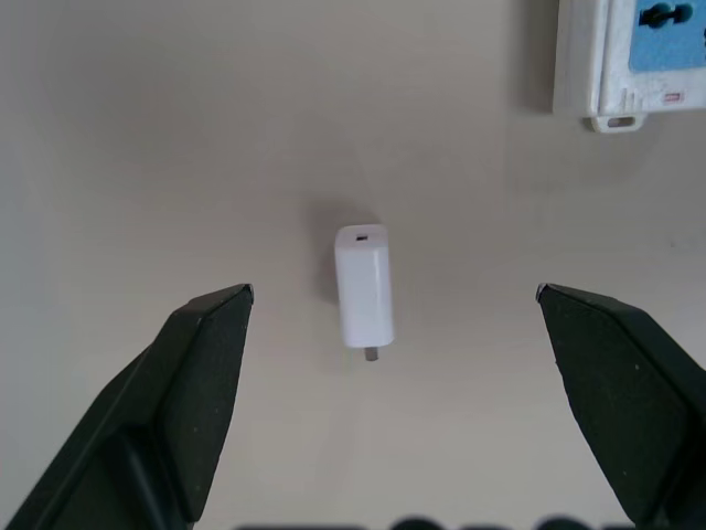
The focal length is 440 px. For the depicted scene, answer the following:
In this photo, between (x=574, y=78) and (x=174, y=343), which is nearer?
(x=174, y=343)

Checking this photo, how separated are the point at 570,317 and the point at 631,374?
0.021 meters

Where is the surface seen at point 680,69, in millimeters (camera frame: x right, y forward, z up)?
(112, 147, 68)

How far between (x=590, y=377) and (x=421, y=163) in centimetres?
13.5

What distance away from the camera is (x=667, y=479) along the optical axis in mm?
63

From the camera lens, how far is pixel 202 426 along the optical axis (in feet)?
0.231

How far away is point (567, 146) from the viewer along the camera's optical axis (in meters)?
0.189

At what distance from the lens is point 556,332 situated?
0.314 feet

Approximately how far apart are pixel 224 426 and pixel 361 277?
0.349 feet

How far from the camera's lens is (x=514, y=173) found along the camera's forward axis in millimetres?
196

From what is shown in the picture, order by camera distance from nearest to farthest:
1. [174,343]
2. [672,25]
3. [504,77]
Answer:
[174,343], [672,25], [504,77]

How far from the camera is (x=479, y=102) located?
7.29 inches

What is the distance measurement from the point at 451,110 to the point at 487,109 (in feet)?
0.049

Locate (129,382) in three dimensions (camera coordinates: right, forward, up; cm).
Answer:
(-3.3, 6.3, -1.7)

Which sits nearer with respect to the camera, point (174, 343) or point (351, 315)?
point (174, 343)

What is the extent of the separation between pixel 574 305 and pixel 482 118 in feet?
0.405

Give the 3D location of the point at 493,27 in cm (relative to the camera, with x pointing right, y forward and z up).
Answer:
(5.6, 17.3, 9.6)

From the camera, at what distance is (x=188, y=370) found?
66 mm

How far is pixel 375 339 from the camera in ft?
0.621

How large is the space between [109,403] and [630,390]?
0.261ft

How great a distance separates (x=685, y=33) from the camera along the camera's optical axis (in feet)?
0.467

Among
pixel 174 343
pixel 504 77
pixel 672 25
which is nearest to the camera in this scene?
pixel 174 343

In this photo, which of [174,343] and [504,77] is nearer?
[174,343]
